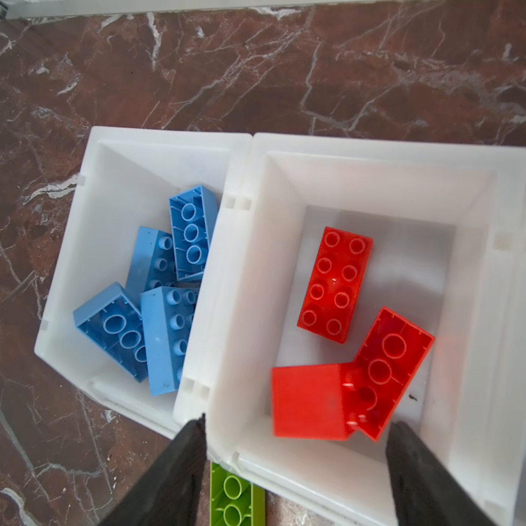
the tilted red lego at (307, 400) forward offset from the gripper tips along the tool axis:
6 centimeters
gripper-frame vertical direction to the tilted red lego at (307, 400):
down
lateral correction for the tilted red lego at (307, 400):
1 centimeter right
